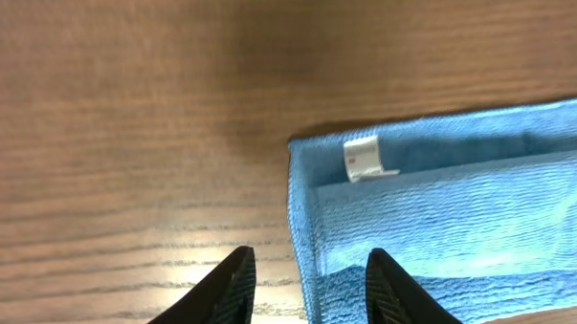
How far left/right must the TCP travel to sit in line with the small white tag @ x=362, y=157? (Unit: m) Reply in plain English. Maybe 0.031m right.
How far apart are the fingertips and the cloth @ x=490, y=215? (Unit: m) Reply in plain English. 0.121m, roughly.
how far do I still have to push forward to be even with the small white tag @ x=362, y=157
(Unit: m) Reply in plain English. 0.087m from the fingertips.
